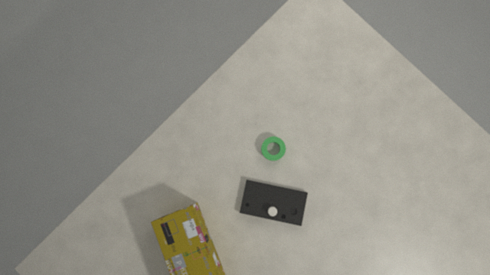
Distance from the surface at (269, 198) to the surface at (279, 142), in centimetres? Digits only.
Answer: 13.5
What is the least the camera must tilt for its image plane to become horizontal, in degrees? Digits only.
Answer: 6
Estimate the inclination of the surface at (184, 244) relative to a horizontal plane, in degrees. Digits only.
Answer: 0
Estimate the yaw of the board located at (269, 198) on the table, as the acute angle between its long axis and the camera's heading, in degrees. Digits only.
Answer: 78
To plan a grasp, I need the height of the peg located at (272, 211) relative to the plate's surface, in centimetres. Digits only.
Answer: 1.7
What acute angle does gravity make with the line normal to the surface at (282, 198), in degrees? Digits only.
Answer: 0
